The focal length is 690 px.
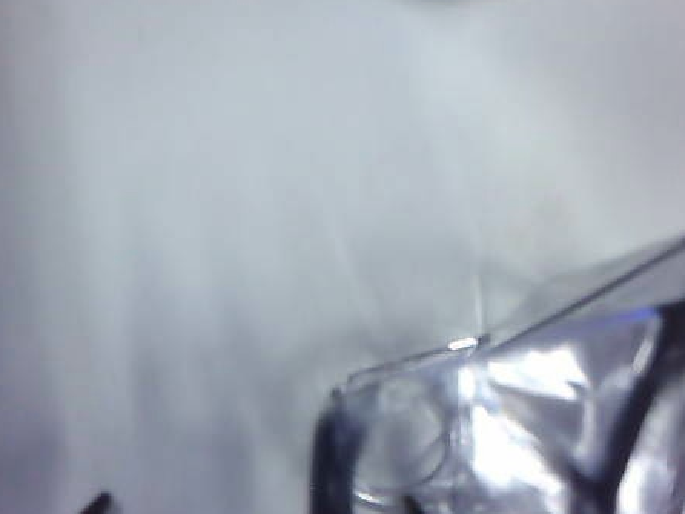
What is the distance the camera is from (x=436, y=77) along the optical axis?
178 mm

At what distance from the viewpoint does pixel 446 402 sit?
165 mm

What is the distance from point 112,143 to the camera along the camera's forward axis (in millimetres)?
169

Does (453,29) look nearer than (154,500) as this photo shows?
No

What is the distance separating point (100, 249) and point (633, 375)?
0.13m

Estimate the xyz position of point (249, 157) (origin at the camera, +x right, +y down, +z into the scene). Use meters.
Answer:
(-0.023, -0.025, 0.171)

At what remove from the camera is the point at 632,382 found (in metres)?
0.17

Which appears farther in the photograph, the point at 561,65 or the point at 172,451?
the point at 561,65

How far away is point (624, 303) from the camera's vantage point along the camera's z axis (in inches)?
6.86

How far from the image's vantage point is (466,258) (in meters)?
0.17

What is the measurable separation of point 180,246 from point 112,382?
0.04 m

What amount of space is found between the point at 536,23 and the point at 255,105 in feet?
0.25

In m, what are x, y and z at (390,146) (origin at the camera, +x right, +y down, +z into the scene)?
(0.012, -0.028, 0.175)

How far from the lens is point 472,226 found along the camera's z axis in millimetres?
174

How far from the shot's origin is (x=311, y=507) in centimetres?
16.1

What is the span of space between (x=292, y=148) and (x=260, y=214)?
1.9 centimetres

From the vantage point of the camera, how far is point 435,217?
0.568 ft

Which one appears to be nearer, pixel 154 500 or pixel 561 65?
pixel 154 500

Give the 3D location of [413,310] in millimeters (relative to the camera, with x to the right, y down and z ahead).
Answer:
(17, 13, 170)

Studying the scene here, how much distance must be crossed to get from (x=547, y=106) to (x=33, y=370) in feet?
0.46

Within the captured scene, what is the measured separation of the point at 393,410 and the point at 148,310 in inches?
2.45
